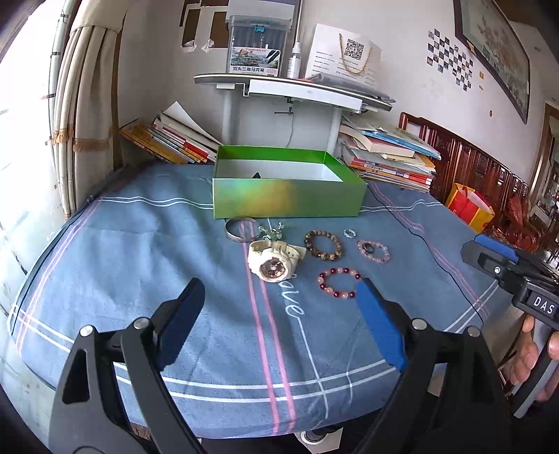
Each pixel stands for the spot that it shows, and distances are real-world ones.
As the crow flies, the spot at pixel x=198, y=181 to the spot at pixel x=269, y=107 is 37 cm.
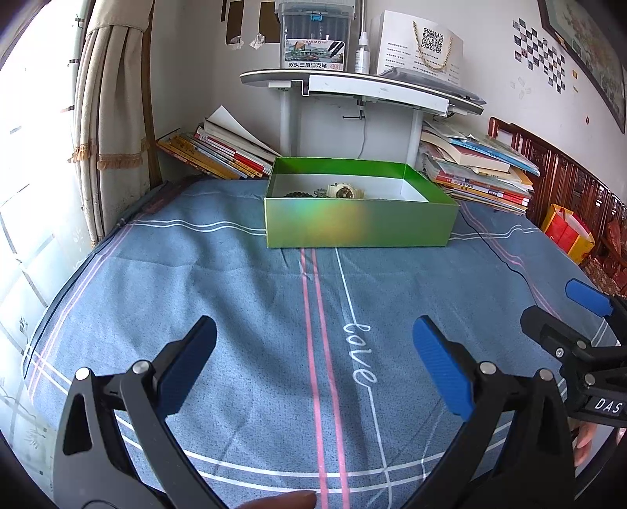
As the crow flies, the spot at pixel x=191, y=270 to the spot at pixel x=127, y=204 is 26 cm.
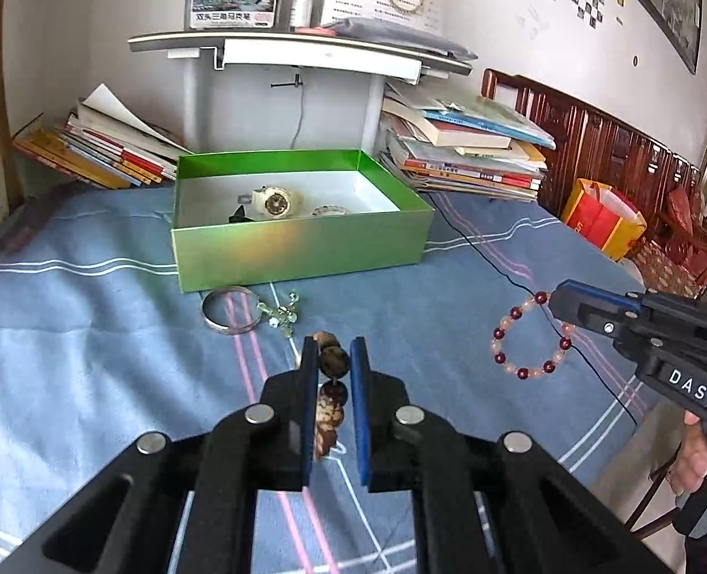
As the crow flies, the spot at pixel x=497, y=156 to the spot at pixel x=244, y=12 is 48 cm.
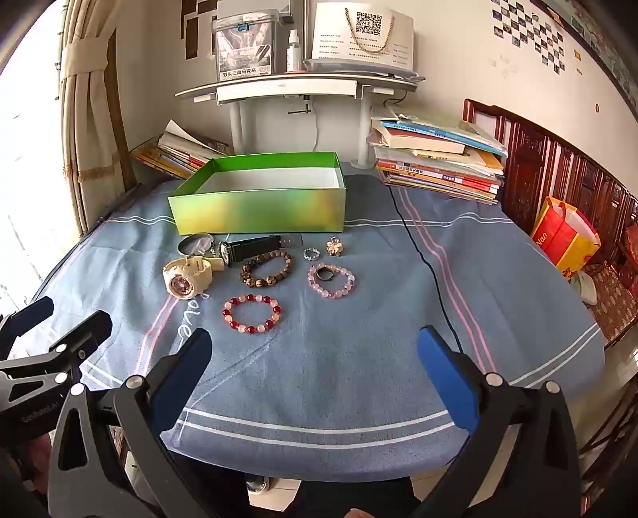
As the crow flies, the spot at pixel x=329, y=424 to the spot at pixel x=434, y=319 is 16 cm.
